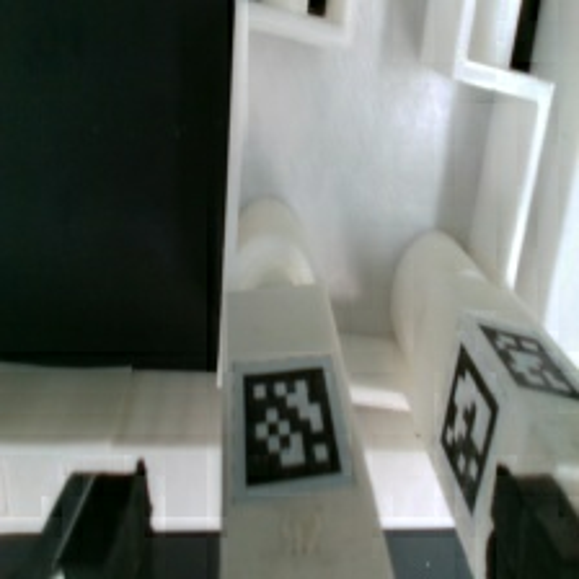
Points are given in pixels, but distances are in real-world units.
Question: Can you estimate how far point (407, 40) is from point (249, 295)? A rough figure will do.
Answer: 8 cm

Question: What's the depth to point (249, 295)? A rough figure will do.
Answer: The camera is 12 cm from point (249, 295).

Question: Which one is farther, camera-wise: point (120, 71) or point (109, 365)?
Answer: I'd go with point (109, 365).

Question: Estimate the true distance between point (412, 425) and point (249, 500). A rough figure will do.
Answer: Straight line: 10 cm.

